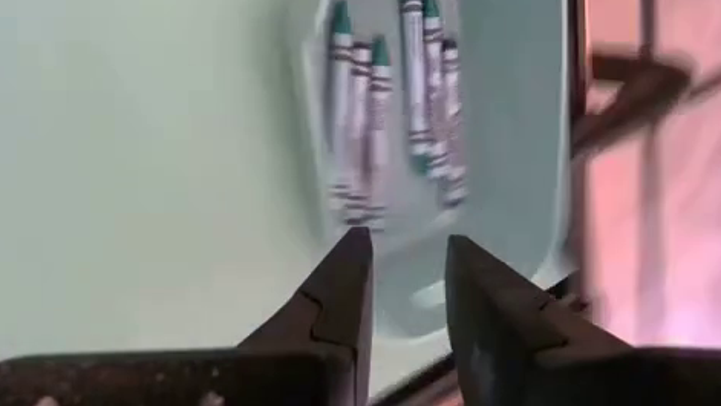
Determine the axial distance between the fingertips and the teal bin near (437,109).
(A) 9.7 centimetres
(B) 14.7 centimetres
(B)
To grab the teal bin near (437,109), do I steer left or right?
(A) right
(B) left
(A)
